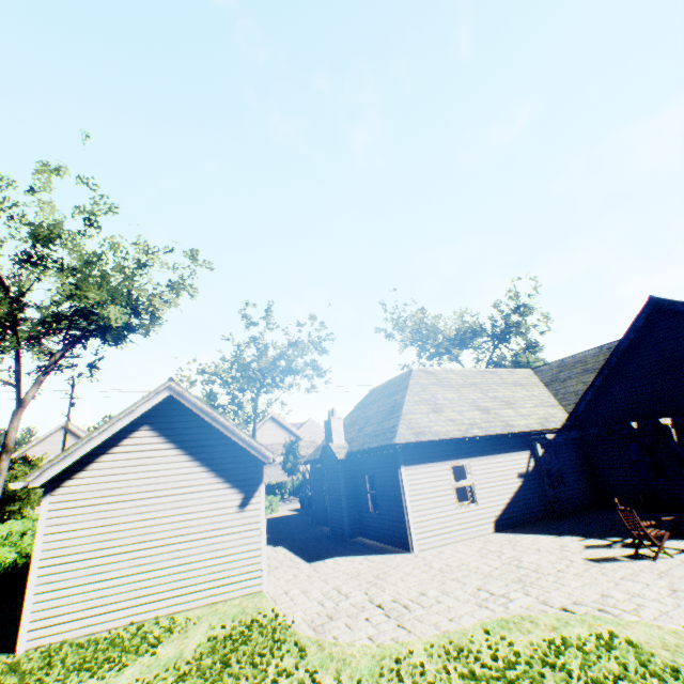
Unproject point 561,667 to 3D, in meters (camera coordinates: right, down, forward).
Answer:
(2.98, 4.41, 4.63)

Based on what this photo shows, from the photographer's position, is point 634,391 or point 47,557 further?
point 634,391

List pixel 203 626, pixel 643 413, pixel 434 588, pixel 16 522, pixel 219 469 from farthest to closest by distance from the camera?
pixel 16 522
pixel 643 413
pixel 219 469
pixel 434 588
pixel 203 626

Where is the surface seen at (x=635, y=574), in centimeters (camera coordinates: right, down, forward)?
(639, 507, 745)

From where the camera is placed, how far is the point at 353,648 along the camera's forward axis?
5.82 metres

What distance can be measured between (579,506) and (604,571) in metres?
8.26

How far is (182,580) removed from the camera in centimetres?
862

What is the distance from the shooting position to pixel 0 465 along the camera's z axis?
19.6 meters

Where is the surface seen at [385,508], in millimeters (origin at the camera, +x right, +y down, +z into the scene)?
(1634, 6275, 12914)

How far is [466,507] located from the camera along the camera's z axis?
493 inches

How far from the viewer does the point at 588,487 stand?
50.1 feet

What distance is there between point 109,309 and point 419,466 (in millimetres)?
19615

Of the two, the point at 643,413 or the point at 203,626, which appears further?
the point at 643,413

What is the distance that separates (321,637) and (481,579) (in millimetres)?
4168

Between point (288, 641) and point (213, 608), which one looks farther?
point (213, 608)

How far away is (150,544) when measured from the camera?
340 inches

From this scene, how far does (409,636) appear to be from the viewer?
19.6 feet

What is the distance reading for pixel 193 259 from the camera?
2870cm

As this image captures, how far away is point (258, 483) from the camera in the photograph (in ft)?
33.1

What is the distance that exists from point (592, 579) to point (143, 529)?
416 inches

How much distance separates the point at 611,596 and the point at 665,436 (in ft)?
32.9

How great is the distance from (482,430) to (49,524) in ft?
46.0

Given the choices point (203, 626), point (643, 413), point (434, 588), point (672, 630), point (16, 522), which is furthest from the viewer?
point (16, 522)
